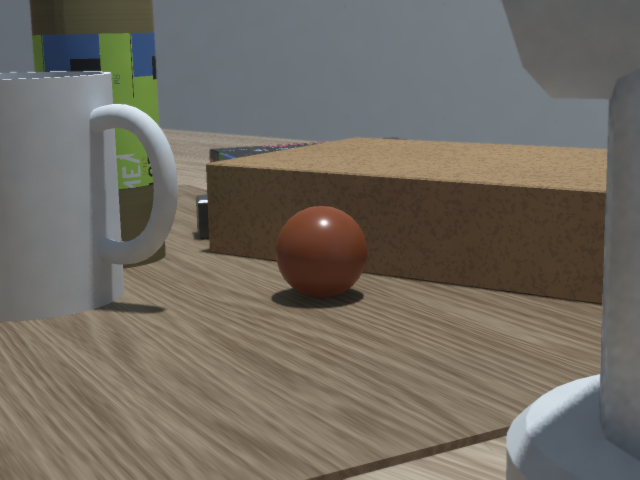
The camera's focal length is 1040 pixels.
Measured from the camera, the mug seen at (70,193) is 429 mm away.
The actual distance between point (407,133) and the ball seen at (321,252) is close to 3101 mm.
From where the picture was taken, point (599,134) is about 3144 mm away.
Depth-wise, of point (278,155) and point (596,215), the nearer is point (596,215).
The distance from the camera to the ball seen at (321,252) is 433 mm.
